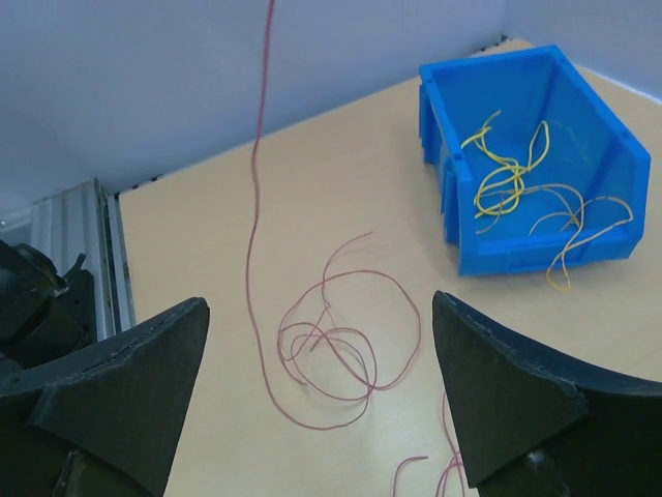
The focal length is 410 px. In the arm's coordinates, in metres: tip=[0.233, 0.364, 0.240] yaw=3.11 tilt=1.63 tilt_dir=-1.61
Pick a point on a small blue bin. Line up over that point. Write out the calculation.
Small blue bin: at (596, 157)
Spot straight below the gripper: (368, 473)
Offset right in the image ≈ 0.232 m
Offset up in the image ≈ 0.228 m
Image right, in the arm's axes = (cos(yaw), sin(yaw)) = (cos(3.11), sin(3.11)) = (-1.000, 0.032)
Image up, in the arm's axes = (-sin(yaw), cos(yaw)) = (-0.032, -1.000)
Move = offset right × image right + offset up × image up = 0.232 × (-1.000, 0.032) + 0.228 × (-0.032, -1.000) = (-0.239, -0.221) m
Target = tip + move = (0.233, 0.364) + (-0.239, -0.221) = (-0.006, 0.143) m
Distance to move = √((-0.239)² + (-0.221)²) = 0.326 m
Already lined up (within 0.02 m)? 0.326 ≥ 0.02, so no
